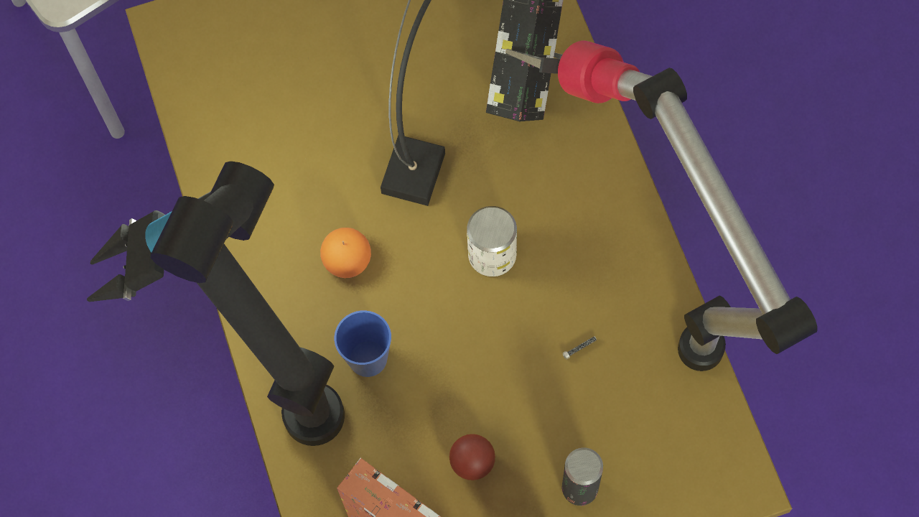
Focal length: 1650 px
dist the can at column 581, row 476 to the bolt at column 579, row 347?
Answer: 0.26 meters
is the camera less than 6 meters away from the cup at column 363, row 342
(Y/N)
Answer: Y
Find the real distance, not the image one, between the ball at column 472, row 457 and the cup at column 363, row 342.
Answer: 0.26 meters
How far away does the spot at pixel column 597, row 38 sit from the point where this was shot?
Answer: 3.35 meters
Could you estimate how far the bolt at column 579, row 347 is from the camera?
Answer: 2.47 meters
